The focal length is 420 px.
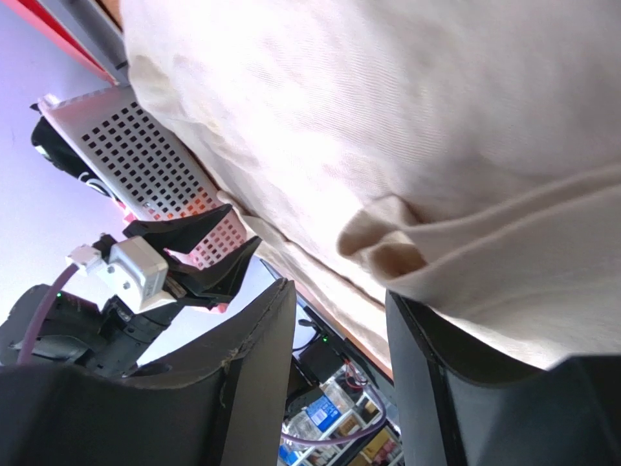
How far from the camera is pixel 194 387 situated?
0.052 meters

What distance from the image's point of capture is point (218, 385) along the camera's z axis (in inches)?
2.44

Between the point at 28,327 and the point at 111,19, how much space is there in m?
0.269

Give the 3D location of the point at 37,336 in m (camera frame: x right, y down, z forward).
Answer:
(-0.227, 0.086, 0.362)

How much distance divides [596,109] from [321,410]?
106.5cm

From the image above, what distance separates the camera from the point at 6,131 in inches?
26.65

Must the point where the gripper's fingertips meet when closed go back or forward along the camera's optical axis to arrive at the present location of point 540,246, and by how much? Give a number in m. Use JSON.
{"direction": "back", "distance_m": 0.065}

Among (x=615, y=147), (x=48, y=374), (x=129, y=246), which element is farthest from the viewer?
(x=129, y=246)

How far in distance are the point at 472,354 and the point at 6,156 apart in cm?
80.6

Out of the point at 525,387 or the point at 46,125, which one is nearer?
the point at 525,387

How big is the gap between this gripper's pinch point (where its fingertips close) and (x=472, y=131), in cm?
7.9

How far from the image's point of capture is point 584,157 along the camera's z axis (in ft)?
0.222

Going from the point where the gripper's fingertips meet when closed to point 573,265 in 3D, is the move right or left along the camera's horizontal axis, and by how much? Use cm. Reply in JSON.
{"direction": "right", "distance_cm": 4.4}

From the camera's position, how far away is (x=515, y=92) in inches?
2.77

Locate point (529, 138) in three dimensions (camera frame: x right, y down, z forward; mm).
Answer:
(41, -18, 74)

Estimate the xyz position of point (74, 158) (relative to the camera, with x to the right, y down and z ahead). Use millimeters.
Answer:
(-280, -88, 515)

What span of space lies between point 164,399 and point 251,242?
0.425 metres

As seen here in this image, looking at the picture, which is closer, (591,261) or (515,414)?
(515,414)

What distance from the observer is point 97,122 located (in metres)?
0.510

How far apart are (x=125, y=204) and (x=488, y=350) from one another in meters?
0.565

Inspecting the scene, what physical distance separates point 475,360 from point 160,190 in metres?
0.550

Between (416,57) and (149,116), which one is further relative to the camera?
(149,116)

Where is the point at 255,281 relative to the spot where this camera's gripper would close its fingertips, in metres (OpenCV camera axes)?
(-0.124, 0.087, 0.751)

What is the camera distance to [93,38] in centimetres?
46.0

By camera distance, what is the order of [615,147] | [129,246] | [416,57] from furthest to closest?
[129,246] > [416,57] > [615,147]

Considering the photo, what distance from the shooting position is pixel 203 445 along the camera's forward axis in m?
0.061

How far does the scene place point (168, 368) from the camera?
0.066 m
